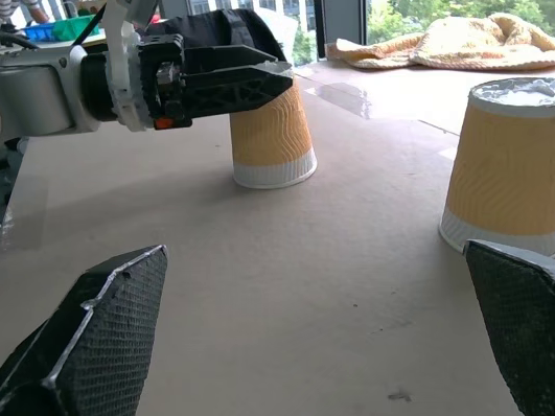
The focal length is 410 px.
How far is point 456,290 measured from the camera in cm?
20.5

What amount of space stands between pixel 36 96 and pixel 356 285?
237mm

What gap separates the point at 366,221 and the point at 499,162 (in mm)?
86

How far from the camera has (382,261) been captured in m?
0.232

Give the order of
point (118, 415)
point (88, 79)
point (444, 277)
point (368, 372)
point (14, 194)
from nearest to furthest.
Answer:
point (118, 415)
point (368, 372)
point (444, 277)
point (88, 79)
point (14, 194)

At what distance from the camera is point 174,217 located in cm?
30.2

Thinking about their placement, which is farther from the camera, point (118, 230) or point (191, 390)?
point (118, 230)

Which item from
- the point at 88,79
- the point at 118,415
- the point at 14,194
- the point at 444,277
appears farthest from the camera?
the point at 14,194

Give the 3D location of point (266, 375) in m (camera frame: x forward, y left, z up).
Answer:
(0.178, 0.005, -0.073)

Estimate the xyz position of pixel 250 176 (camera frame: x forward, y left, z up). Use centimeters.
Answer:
(32.8, 2.2, 2.5)

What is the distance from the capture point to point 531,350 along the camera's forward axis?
7.4 cm

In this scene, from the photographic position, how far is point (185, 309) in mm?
219

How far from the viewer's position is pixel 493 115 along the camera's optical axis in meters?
0.206

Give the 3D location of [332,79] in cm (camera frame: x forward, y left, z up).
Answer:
(59.4, -7.9, 18.4)

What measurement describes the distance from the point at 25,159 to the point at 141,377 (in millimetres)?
464

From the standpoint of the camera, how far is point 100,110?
295 mm

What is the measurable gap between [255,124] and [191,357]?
0.175 m

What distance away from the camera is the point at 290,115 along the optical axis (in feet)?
1.008

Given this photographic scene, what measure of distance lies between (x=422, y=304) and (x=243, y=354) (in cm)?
9.0

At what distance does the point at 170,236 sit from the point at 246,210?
0.056m

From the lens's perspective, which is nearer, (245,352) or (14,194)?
(245,352)

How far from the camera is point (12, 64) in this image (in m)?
0.272

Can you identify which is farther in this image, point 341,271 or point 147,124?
point 147,124
